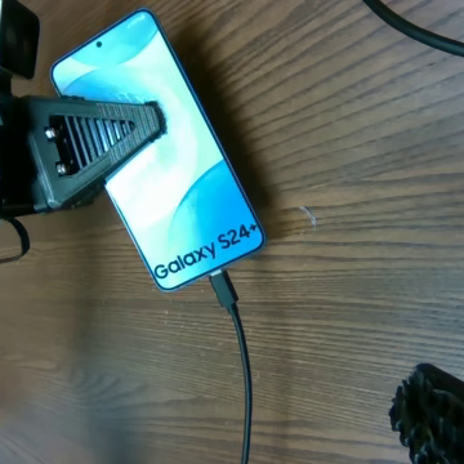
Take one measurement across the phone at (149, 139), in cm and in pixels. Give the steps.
Actual size: about 15.6 cm
Edge pixels: (98, 35), (214, 270)
Apparent size = sqrt((214 - 98)^2 + (270 - 35)^2) = 262 px
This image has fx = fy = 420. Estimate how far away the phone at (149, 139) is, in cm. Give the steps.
Depth = focal length * actual size / apparent size = 420 * 15.6 / 262 = 25.0 cm
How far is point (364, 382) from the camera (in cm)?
26.1
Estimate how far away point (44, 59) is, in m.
0.397
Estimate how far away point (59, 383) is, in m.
0.550
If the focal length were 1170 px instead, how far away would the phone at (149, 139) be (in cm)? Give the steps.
Depth = focal length * actual size / apparent size = 1170 * 15.6 / 262 = 69.7 cm
